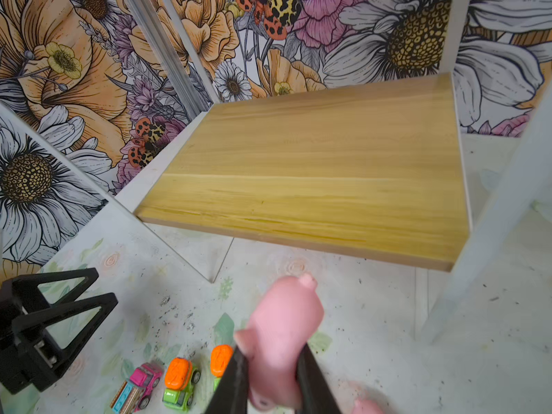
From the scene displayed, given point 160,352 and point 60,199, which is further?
point 60,199

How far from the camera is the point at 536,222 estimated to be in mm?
284

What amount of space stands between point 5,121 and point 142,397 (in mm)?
574

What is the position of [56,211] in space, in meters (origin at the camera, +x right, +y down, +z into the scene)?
(-0.540, 0.010, 0.558)

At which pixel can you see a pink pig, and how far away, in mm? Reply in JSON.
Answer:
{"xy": [280, 333], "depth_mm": 80}

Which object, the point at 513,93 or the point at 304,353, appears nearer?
the point at 304,353

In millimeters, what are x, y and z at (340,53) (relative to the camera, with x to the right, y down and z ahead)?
(119, -263, 444)

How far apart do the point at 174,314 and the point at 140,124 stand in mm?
552

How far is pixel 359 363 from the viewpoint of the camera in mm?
246

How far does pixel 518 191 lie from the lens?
0.08 meters

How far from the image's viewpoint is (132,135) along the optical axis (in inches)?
26.11

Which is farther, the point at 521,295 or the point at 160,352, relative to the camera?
the point at 160,352

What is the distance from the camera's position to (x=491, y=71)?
35.0cm

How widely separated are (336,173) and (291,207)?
0.05 metres

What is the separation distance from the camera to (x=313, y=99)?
0.28 m

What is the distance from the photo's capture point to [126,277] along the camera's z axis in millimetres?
419

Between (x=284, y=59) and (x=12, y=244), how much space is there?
717 mm

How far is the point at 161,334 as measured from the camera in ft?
1.08
